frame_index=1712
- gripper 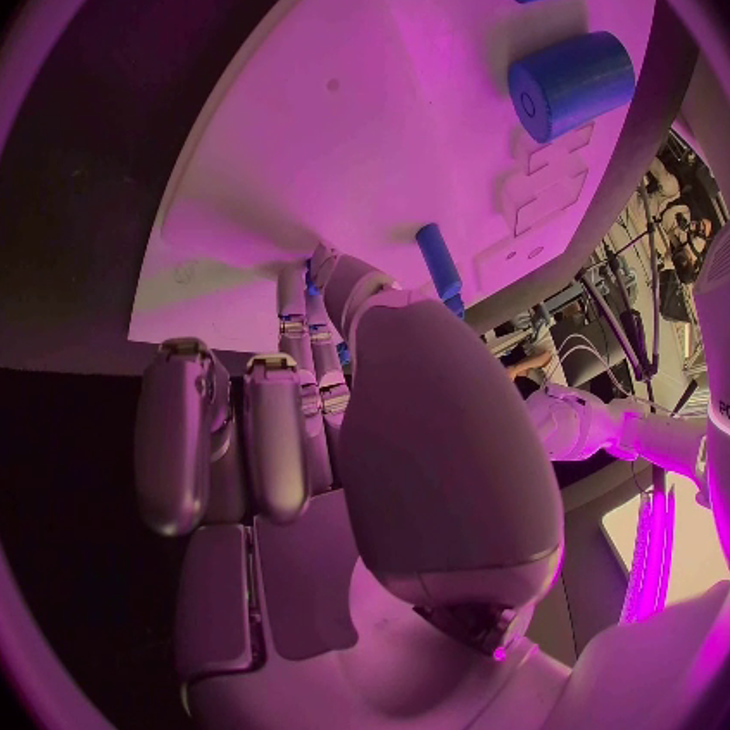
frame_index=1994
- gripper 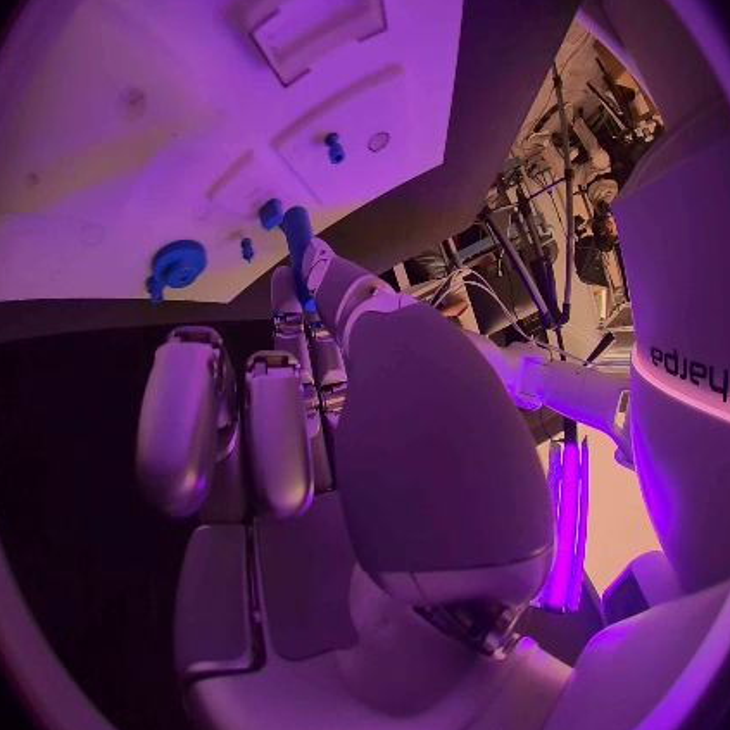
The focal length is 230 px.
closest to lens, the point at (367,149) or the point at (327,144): the point at (327,144)
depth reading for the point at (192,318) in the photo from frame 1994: 34.8 cm
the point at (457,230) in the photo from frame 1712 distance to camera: 16.3 cm
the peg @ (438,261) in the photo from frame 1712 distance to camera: 12.8 cm
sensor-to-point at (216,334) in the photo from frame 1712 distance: 17.4 cm
